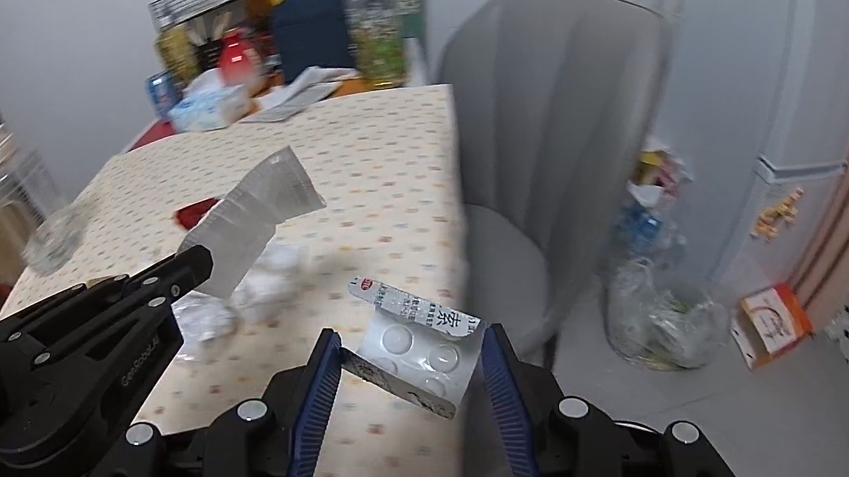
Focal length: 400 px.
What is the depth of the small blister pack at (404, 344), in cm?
14.1
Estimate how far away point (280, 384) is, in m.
0.09
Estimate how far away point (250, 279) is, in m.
0.34
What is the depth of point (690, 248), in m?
0.96
